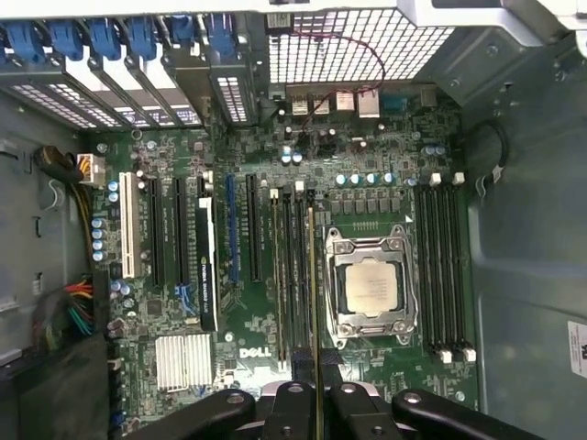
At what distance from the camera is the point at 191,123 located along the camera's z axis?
30.0 centimetres

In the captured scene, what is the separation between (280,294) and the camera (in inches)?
12.02

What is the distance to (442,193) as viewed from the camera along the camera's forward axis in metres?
0.311

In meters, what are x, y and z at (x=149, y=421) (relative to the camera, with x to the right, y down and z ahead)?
(-0.119, 0.164, 0.299)

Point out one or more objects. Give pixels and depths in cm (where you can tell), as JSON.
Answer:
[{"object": "socket", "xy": [372, 286], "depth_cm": 30.4}, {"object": "ram", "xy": [314, 295]}]

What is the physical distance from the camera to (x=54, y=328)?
0.235m

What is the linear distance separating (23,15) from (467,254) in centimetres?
33.4

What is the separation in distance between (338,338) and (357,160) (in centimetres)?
15.3

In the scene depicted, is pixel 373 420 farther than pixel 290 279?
No

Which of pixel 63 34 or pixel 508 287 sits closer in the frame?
pixel 63 34

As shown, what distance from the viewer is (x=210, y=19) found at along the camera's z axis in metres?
0.181

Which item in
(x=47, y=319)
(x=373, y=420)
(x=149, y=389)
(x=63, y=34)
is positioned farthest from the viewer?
(x=149, y=389)

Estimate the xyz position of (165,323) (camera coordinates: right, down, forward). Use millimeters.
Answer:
(-107, 83, 302)

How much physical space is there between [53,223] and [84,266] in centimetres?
4.7

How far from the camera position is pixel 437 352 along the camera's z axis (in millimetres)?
300

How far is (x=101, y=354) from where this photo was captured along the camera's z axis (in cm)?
26.9

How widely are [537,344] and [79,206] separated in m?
0.354

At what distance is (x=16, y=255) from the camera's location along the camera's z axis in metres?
0.224
